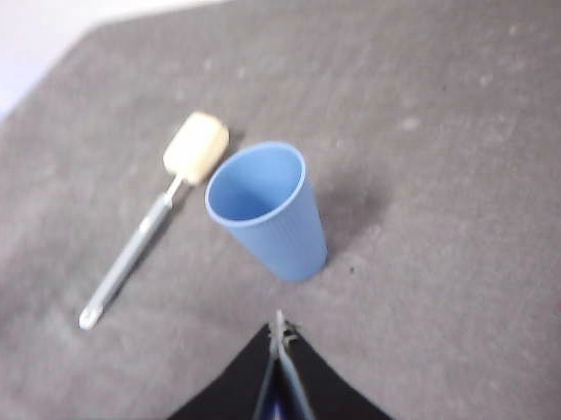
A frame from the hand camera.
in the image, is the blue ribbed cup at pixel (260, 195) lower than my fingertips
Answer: no
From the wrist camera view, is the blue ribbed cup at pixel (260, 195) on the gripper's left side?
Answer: yes
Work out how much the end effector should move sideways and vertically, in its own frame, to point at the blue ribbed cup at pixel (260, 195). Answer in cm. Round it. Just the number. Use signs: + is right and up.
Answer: -2, -3
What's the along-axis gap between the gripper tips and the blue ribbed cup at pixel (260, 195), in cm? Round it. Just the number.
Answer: 28
